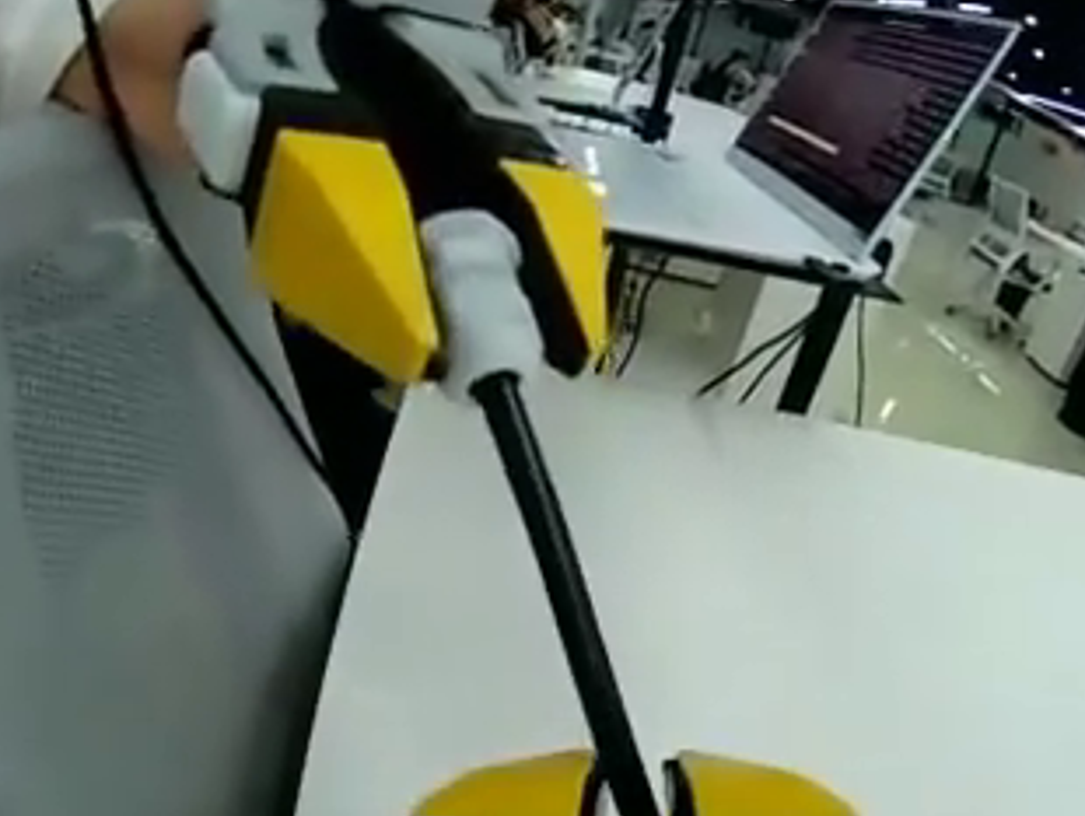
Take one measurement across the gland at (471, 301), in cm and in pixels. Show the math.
True size ≈ 1.5 cm
Endpoints: (437, 307), (524, 294)
Size in pixels = √((524 − 437)² + (307 − 294)²) = 88 px
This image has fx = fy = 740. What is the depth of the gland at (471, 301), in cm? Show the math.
Depth = focal length × true size / size in pixels = 740 × 1.5 / 88 = 12.6 cm
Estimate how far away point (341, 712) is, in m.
0.278
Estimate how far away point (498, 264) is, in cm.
12.1
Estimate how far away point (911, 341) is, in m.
3.680
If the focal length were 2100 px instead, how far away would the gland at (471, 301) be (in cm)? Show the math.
Depth = focal length × true size / size in pixels = 2100 × 1.5 / 88 = 35.8 cm
